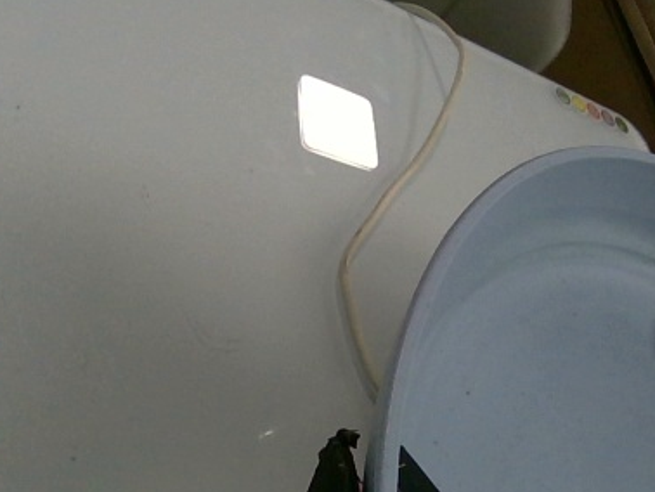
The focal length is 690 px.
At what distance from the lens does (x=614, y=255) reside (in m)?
0.166

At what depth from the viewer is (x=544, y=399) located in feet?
0.449

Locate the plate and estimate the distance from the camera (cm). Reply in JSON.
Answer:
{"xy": [577, 387], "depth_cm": 14.4}

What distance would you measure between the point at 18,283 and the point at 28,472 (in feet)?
0.326

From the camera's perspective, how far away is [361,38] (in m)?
0.653

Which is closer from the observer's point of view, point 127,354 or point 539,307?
point 539,307

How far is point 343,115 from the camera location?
582mm

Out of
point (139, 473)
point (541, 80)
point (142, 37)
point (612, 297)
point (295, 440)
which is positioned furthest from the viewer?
point (541, 80)

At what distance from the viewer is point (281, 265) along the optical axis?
0.464 meters

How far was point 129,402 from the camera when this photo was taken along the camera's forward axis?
357 millimetres

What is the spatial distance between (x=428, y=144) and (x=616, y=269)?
46.9 centimetres

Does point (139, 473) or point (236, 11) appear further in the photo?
point (236, 11)

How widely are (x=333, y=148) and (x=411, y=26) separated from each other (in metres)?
0.225

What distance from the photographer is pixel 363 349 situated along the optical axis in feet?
1.525

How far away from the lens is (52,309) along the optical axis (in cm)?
35.8

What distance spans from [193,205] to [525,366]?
1.107ft

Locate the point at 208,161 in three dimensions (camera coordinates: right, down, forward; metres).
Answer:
(-0.081, -0.057, 0.474)

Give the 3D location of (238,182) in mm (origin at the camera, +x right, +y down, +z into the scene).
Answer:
(-62, -43, 480)
